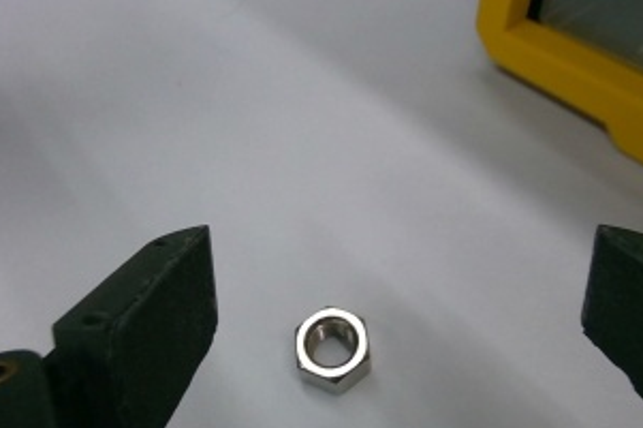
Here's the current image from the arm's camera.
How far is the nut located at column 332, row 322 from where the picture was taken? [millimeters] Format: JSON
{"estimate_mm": 135}

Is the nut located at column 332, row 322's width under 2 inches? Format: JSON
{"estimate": true}

